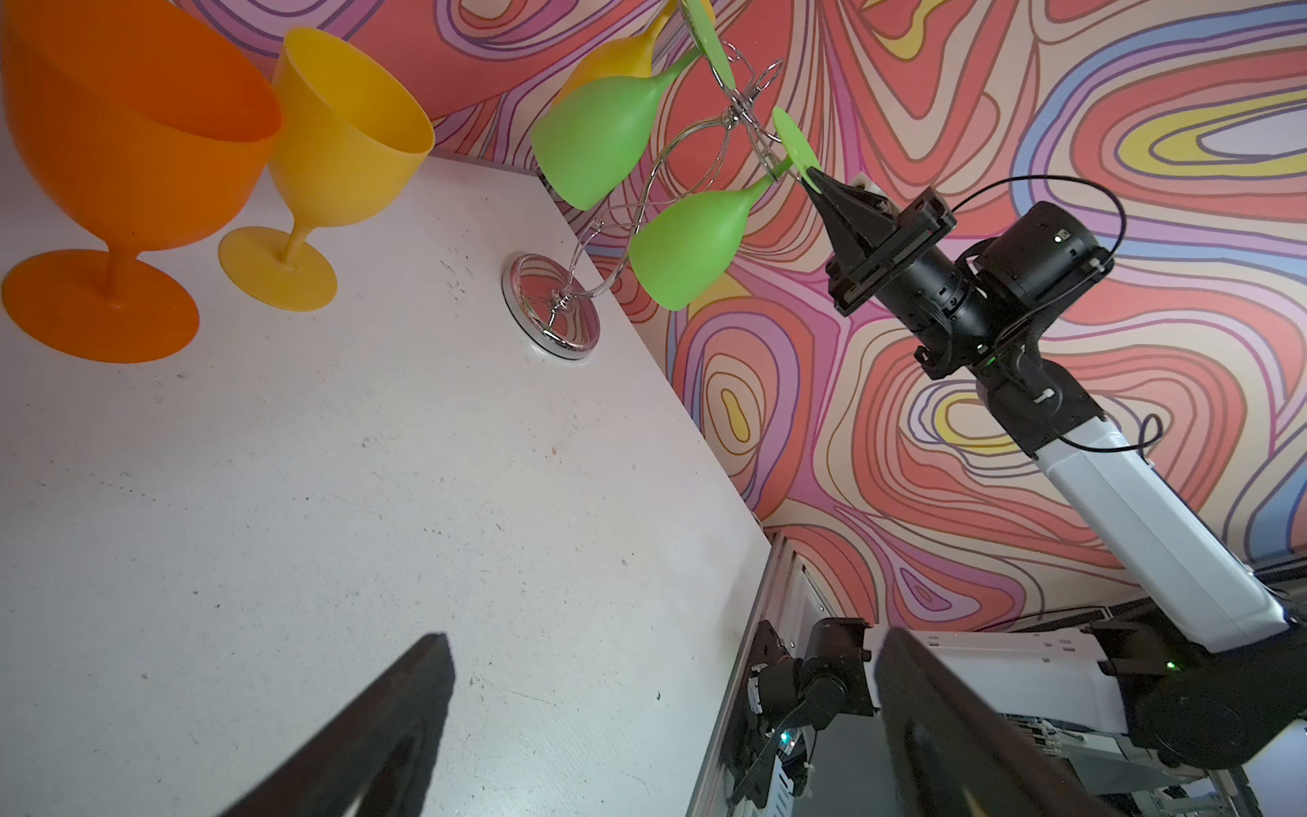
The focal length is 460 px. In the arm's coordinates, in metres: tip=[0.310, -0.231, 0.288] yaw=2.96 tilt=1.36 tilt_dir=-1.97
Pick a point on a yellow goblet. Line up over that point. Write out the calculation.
Yellow goblet: pixel (356, 143)
Spot straight below the gripper: below the image
Offset right in the image ≈ -0.133 m
Offset up in the image ≈ 0.262 m
Image right, in the arm's axes = (cos(yaw), sin(yaw)) = (cos(2.96), sin(2.96)) = (-0.984, 0.181)
Image up, in the arm's axes = (-sin(yaw), cos(yaw)) = (-0.181, -0.984)
Move = offset right × image right + offset up × image up = -0.133 × (-0.984, 0.181) + 0.262 × (-0.181, -0.984) = (0.083, -0.282) m
Target = tip + move = (0.310, -0.231) + (0.083, -0.282) = (0.393, -0.513) m
Length of the move = √(0.083² + (-0.282)²) = 0.294 m
Already lined up (within 0.02 m)? 0.294 ≥ 0.02, so no
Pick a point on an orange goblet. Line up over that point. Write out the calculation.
Orange goblet: pixel (124, 80)
Spot straight below the gripper: below the image
Offset right in the image ≈ -0.213 m
Offset up in the image ≈ 0.228 m
Image right, in the arm's axes = (cos(yaw), sin(yaw)) = (cos(2.96), sin(2.96)) = (-0.984, 0.181)
Image up, in the arm's axes = (-sin(yaw), cos(yaw)) = (-0.181, -0.984)
Move = offset right × image right + offset up × image up = -0.213 × (-0.984, 0.181) + 0.228 × (-0.181, -0.984) = (0.168, -0.263) m
Target = tip + move = (0.310, -0.231) + (0.168, -0.263) = (0.478, -0.494) m
Length of the move = √(0.168² + (-0.263)²) = 0.312 m
Already lined up (within 0.02 m)? 0.312 ≥ 0.02, so no
